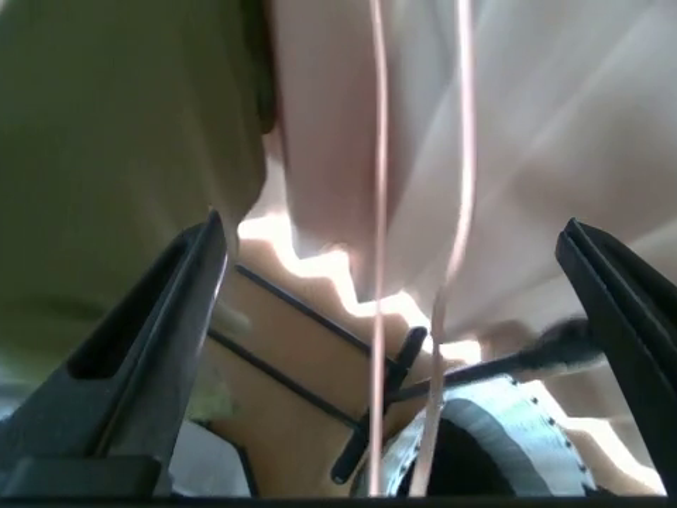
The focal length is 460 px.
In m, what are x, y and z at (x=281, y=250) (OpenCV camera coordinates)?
(-0.135, -0.009, 1.121)

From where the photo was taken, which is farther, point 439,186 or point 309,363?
point 309,363

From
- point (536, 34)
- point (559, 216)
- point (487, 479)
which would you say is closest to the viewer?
point (536, 34)

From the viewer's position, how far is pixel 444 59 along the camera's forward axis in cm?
44.4

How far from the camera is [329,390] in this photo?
3.420ft

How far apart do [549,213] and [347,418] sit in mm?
669

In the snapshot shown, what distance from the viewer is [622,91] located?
1.213 feet

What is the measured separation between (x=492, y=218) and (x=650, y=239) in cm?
19.9

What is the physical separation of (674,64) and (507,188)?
25.1 cm

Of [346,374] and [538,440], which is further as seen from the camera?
[346,374]

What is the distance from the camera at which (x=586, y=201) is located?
1.670 feet

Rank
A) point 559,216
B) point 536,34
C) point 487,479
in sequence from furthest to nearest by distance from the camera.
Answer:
1. point 487,479
2. point 559,216
3. point 536,34

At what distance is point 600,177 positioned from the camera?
464 millimetres

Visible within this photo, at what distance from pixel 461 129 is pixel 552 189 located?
12.7cm

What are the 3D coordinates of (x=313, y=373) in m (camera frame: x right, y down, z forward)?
(-0.054, 0.270, 1.050)

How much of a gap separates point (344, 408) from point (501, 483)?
360 mm

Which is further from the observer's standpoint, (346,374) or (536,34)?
(346,374)

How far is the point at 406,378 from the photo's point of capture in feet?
3.538

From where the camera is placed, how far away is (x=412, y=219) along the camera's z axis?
793 mm

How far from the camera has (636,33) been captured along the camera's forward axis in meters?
0.325

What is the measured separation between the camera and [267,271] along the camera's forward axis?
3.626 ft

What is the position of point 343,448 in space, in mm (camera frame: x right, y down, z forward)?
(12, 426, 1012)

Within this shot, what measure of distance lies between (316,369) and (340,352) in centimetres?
6.6
